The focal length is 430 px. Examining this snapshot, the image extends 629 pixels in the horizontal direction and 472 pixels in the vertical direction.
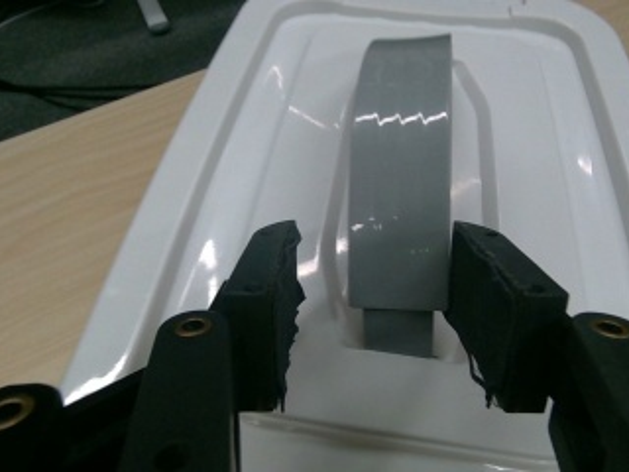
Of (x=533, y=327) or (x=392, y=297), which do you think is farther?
(x=392, y=297)

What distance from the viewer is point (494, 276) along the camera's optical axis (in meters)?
0.079

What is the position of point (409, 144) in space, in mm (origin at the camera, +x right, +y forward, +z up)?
(26, 115, 25)

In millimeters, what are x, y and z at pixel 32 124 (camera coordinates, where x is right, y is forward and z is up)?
(-820, 1273, 324)

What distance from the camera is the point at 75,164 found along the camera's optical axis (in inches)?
12.97

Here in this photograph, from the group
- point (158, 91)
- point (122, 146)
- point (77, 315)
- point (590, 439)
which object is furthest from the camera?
point (158, 91)

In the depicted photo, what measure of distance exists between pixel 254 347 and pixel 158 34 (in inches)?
65.89

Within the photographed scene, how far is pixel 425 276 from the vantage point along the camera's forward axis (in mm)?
108

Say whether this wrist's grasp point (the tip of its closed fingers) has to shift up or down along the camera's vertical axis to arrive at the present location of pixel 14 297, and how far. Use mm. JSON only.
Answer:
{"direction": "down", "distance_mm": 32}

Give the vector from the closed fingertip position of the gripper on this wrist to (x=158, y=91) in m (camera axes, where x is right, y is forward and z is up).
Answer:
(-0.151, 0.260, 0.131)

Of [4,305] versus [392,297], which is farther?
[4,305]

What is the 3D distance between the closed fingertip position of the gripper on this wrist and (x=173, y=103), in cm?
30.8

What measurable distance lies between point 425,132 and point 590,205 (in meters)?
0.141

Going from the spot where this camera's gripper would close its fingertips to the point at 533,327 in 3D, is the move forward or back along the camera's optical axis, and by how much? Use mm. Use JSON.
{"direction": "back", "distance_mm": 41}

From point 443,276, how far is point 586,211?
14.4 cm

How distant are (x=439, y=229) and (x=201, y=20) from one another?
65.82 inches

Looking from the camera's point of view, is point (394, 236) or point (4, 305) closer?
point (394, 236)

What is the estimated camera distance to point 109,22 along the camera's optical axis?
1.543 m

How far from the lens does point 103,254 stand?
0.284m

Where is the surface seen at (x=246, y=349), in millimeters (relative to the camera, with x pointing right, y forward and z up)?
(-12, 78, -20)

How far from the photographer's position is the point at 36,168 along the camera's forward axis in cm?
32.9

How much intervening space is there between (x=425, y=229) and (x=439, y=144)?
0.024 meters

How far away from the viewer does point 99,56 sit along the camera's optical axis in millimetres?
1442

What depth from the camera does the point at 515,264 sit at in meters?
0.080

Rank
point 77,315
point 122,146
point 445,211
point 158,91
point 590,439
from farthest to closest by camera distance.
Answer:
point 158,91 → point 122,146 → point 77,315 → point 445,211 → point 590,439

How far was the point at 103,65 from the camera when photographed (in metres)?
1.411

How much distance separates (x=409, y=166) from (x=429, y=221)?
1.6 cm
